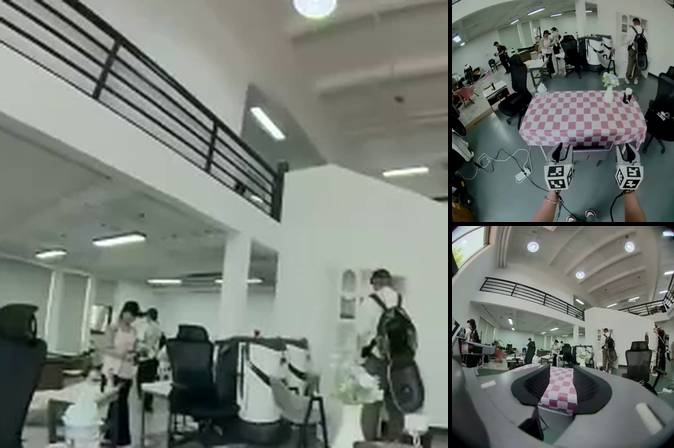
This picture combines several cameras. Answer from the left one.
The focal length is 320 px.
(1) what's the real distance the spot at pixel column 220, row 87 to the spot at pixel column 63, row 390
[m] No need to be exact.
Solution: The segment joining the spot at pixel column 220, row 87 and the spot at pixel column 63, row 390 has a length of 4.0 m.
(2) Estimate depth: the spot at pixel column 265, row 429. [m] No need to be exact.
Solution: Looking through the camera, the spot at pixel column 265, row 429 is about 2.5 m away.
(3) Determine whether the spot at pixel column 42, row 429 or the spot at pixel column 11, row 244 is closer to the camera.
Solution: Between the spot at pixel column 42, row 429 and the spot at pixel column 11, row 244, the one more in the foreground is the spot at pixel column 42, row 429.
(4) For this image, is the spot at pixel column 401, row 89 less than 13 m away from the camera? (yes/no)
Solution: Yes.
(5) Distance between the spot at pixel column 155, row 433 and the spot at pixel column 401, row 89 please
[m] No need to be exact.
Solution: The distance of the spot at pixel column 155, row 433 from the spot at pixel column 401, row 89 is about 6.6 m.
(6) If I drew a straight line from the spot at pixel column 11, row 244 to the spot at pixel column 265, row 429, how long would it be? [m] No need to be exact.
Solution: The distance from the spot at pixel column 11, row 244 to the spot at pixel column 265, row 429 is 5.3 m.
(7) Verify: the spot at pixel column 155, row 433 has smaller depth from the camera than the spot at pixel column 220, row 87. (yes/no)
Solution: Yes.
